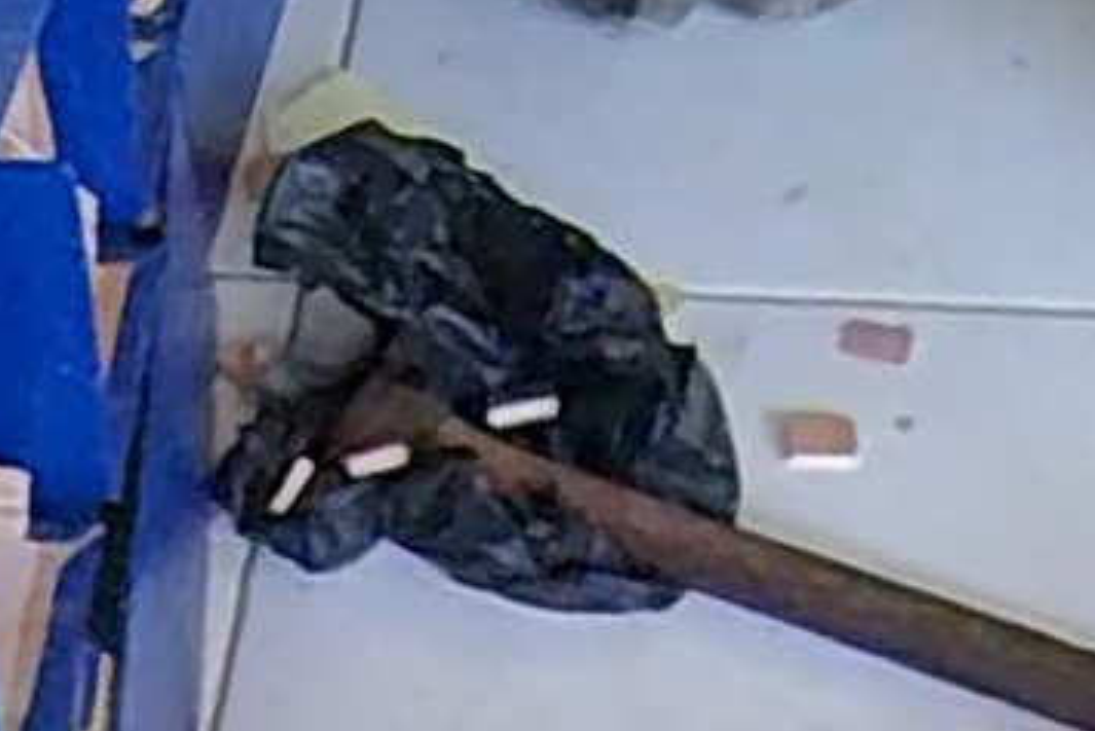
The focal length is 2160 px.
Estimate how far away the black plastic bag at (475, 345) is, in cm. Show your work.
Opposite edges: (216, 468), (739, 468)
Physical size ≈ 18.0 cm
Size in the image = 739 - 216 = 523 px
Depth = focal length · physical size / size in the image = 2160 · 18.0 / 523 = 74.3 cm
